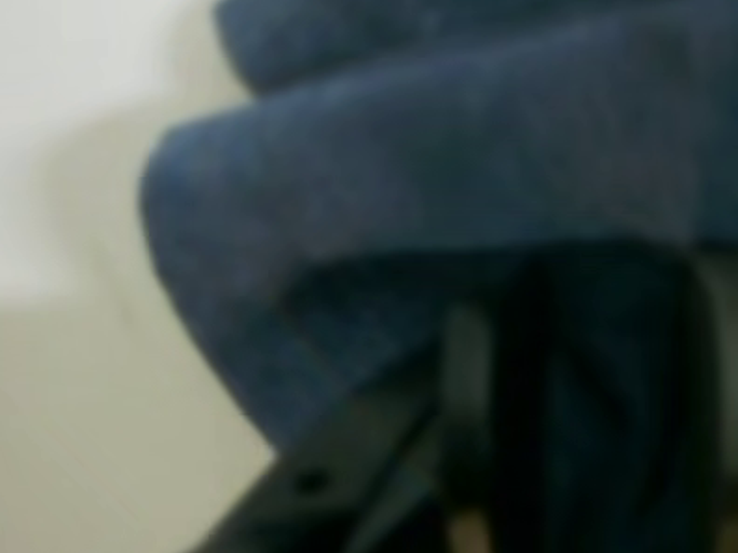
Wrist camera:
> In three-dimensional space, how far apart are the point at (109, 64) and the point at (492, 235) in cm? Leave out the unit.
6.6
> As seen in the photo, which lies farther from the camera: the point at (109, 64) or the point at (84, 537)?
point at (84, 537)
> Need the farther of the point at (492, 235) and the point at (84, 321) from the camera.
point at (84, 321)
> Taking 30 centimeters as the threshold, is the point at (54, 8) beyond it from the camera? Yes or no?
no
